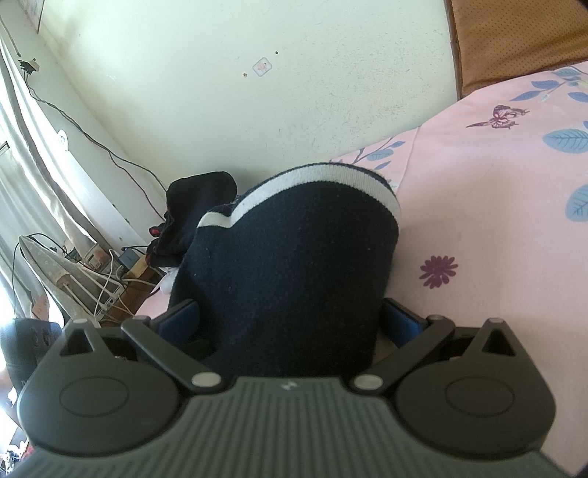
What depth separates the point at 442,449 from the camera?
1.33 inches

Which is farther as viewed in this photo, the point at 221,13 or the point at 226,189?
the point at 226,189

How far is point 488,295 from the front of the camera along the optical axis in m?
0.116

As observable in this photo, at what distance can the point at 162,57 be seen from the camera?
1.318 ft

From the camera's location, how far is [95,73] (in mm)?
498

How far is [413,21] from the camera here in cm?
22.0

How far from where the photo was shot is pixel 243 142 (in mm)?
486

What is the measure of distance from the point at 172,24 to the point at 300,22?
0.247 m

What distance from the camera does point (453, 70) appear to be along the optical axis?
24.2 cm

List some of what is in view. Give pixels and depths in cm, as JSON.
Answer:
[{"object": "drying rack", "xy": [74, 272], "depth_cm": 70.1}]

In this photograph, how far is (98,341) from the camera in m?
0.064

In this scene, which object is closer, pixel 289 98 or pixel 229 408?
pixel 229 408

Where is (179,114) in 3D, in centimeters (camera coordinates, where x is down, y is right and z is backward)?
(-27.2, -23.8, -50.1)

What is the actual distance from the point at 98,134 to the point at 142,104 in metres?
0.359

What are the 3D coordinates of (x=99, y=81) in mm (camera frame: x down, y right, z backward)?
(-446, -531, -517)

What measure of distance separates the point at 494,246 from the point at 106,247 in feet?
4.264

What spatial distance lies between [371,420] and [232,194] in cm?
59.5
